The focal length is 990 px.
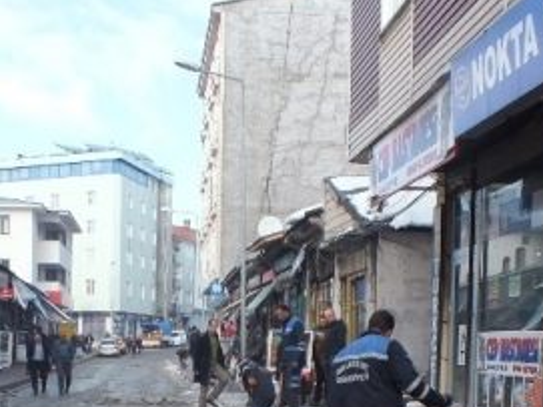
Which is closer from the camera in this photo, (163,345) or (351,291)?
(351,291)

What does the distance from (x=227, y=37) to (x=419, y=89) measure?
36130 millimetres

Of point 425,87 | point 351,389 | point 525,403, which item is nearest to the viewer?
point 351,389

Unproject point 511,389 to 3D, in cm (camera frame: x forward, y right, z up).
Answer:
(1149, 275, -214)

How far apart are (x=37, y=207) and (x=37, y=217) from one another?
3.26 feet

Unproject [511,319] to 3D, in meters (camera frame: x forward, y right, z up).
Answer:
(11.84, 2.81, -1.38)

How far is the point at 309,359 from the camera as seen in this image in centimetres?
2007

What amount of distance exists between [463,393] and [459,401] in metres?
0.17

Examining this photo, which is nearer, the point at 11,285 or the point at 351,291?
the point at 351,291

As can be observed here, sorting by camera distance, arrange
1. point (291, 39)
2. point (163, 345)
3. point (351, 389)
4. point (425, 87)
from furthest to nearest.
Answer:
point (163, 345), point (291, 39), point (425, 87), point (351, 389)

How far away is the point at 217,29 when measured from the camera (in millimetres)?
53921

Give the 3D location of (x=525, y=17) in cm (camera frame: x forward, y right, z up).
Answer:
(889, 217, 158)

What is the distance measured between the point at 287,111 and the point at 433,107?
3622cm

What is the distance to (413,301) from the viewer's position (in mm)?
18438

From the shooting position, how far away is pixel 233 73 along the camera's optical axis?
159 feet

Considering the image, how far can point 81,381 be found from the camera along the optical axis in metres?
29.9

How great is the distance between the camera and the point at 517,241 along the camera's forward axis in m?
11.9

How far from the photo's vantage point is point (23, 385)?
89.2ft

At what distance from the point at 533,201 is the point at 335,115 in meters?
35.5

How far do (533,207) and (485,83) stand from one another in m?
2.21

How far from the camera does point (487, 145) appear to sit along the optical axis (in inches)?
504

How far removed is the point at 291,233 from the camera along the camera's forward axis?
86.3 ft

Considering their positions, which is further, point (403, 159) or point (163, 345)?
point (163, 345)
